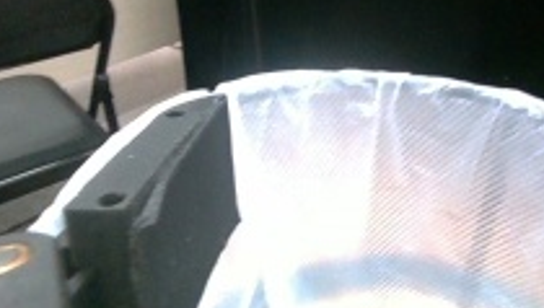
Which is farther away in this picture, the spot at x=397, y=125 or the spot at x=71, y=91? That's the spot at x=71, y=91.
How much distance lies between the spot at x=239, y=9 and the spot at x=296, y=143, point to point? The distance is about 140.5 cm.
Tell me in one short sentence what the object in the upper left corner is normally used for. It is normally used for sitting on.
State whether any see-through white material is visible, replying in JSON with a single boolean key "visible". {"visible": true}
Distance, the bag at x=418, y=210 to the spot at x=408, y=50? Best guess: 127.6 cm.
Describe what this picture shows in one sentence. A close view over a round container with a translucent white mesh-like lining, with a dark gripper part on the left and a black folding chair behind it.
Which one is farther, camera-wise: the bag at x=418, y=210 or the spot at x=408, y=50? I think the spot at x=408, y=50.
